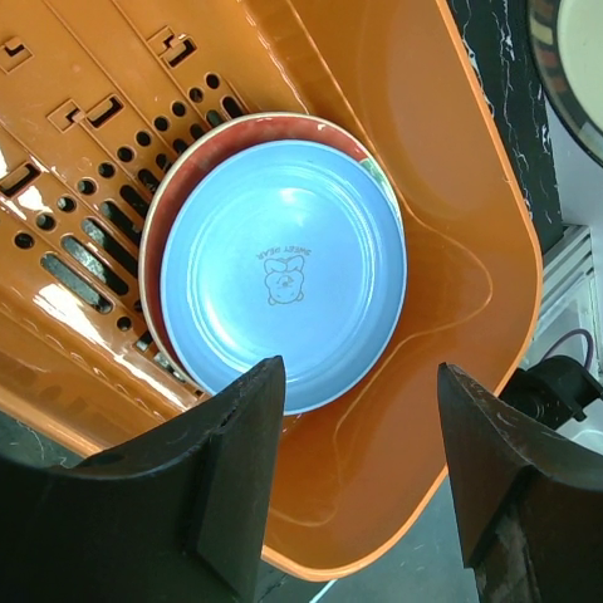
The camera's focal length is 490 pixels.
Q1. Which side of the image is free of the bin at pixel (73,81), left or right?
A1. right

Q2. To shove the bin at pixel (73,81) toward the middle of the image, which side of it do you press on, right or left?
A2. left

